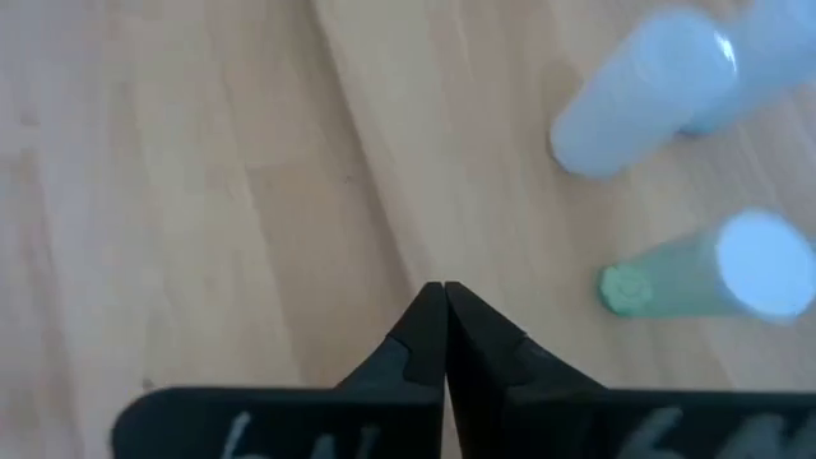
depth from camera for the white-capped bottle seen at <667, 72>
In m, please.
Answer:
Around 0.119 m.
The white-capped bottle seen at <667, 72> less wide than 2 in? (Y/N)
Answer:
Y
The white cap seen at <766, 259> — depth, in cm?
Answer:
Looks like 10.8 cm.
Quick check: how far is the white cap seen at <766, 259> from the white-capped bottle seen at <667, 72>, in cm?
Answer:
Straight line: 5.8 cm.
